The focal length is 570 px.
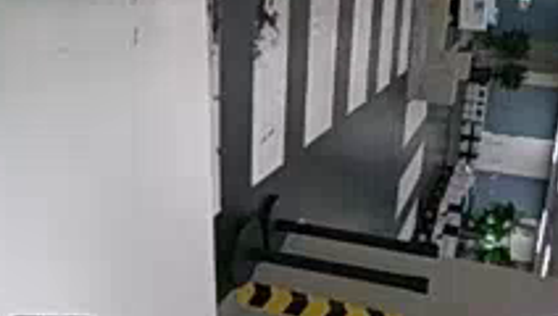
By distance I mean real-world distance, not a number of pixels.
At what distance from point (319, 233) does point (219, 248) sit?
665 mm

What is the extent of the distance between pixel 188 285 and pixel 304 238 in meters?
2.778

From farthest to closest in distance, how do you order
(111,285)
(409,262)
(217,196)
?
(409,262), (217,196), (111,285)

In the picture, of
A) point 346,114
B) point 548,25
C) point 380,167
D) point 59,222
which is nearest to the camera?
point 59,222

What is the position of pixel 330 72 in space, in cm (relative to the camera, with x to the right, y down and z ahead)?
(33.7, -55.4, 368.4)

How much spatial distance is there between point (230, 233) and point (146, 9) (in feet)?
6.996

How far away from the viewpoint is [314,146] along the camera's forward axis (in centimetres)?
360.1

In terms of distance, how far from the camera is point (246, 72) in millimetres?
2539

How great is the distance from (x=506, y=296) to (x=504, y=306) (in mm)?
119

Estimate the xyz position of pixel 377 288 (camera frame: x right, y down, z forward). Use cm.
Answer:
(48.7, 63.9, 278.2)

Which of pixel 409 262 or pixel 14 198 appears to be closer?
pixel 14 198

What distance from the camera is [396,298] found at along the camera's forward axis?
270.9 cm

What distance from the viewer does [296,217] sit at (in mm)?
3482

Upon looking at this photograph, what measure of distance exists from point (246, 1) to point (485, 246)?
30.636 feet

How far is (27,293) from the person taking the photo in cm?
47.4

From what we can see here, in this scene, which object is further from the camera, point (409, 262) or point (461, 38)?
point (461, 38)

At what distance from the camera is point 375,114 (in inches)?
201.09

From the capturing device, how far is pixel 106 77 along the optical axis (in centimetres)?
52.4

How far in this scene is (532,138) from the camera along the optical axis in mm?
13783

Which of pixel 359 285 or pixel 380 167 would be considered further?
pixel 380 167

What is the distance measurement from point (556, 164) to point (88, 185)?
1416.6 cm

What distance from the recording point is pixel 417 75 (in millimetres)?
6596

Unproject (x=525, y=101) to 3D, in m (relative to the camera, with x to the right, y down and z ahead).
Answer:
(6.085, -1.399, 13.744)
